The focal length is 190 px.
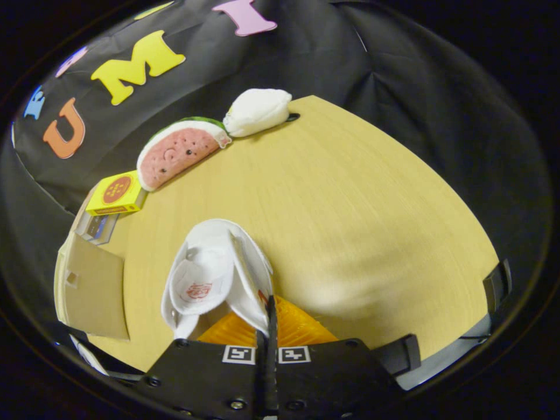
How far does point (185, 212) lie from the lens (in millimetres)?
368

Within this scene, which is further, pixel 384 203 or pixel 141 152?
pixel 141 152

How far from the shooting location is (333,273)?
19.4 cm

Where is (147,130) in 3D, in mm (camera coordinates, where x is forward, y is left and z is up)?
(532, 516, 364)

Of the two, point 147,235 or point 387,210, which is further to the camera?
point 147,235

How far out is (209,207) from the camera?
0.345 m

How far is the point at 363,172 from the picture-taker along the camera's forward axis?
0.876ft

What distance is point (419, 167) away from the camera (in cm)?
23.1

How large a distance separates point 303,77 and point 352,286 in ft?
2.610

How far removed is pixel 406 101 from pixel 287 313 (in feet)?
2.807

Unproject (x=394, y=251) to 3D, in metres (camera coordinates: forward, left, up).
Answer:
(0.181, -0.131, -0.054)

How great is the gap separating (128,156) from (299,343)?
0.892 m

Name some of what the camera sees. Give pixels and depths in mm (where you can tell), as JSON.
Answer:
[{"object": "pale wooden worktop", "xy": [349, 203], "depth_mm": 244}, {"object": "plush watermelon slice", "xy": [181, 150], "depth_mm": 411}, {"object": "white shoe", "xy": [212, 280]}, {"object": "clear case", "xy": [97, 228]}, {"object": "brown cardboard box", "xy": [92, 285]}, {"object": "small yellow carton", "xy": [116, 193], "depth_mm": 433}]

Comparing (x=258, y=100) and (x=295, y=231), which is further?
(x=258, y=100)

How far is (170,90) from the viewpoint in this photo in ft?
1.479

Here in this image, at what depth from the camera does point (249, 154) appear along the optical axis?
414 millimetres

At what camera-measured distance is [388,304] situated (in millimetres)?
147

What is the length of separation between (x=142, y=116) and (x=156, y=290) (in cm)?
69.2
